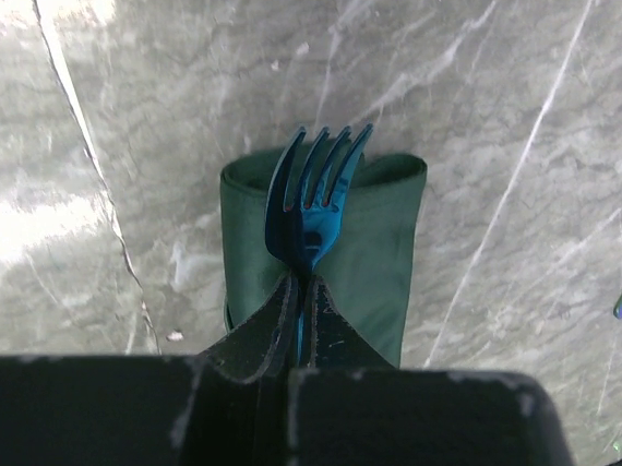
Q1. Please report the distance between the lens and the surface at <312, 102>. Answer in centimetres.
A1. The depth is 16.2 centimetres.

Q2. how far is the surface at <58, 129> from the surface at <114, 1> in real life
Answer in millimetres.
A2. approx 45 millimetres

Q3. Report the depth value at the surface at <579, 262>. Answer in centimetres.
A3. It's about 24.4 centimetres away.

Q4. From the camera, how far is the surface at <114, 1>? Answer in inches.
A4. About 5.2 inches.

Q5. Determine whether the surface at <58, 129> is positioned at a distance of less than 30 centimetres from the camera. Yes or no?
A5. yes

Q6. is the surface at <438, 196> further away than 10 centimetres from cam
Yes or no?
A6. yes

